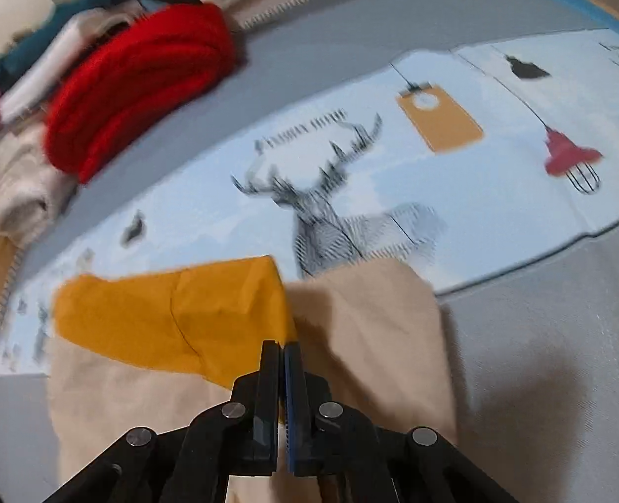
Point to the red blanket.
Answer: (138, 83)
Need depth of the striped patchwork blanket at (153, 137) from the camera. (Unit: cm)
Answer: There isn't a striped patchwork blanket in this view.
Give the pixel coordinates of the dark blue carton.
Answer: The camera can't see the dark blue carton from here.
